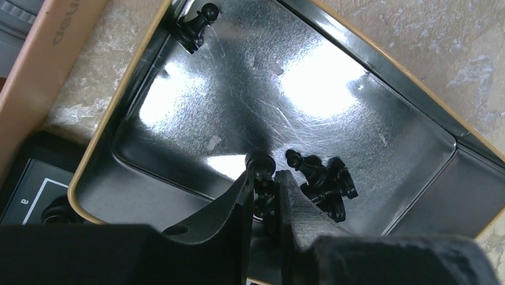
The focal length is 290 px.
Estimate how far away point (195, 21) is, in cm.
12.7
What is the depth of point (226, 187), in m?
0.169
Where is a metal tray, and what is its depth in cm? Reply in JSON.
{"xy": [284, 86], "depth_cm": 15.3}
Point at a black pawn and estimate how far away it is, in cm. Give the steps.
Position in the image: (187, 30)
Edges: (180, 42), (216, 6)
Size in pixels = sqrt((216 - 180)^2 + (42 - 6)^2) = 51 px
Actual size ≈ 2.3 cm
Depth = focal length * actual size / size in pixels = 290 * 2.3 / 51 = 13.1 cm
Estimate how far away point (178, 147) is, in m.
0.155
